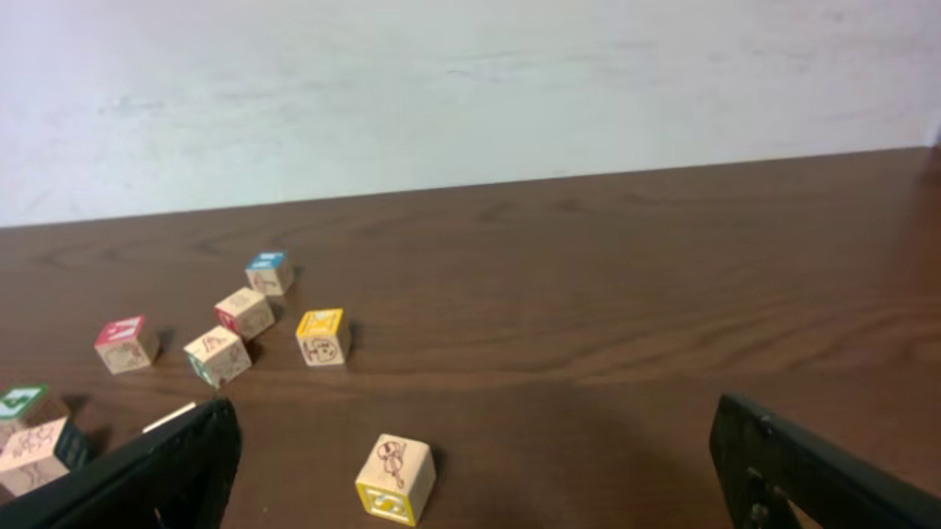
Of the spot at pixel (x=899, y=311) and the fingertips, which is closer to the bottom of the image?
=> The fingertips.
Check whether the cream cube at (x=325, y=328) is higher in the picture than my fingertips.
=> Yes.
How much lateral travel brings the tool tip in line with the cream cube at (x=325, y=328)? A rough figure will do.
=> 0.10 m to the left.
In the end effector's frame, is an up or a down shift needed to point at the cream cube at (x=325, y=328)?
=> Down.
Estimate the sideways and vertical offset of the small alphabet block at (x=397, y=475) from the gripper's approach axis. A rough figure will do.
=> 0.04 m to the left; 0.13 m down.
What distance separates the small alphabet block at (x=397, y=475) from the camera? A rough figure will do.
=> 0.24 m.
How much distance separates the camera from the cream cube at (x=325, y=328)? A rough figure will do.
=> 0.35 m.
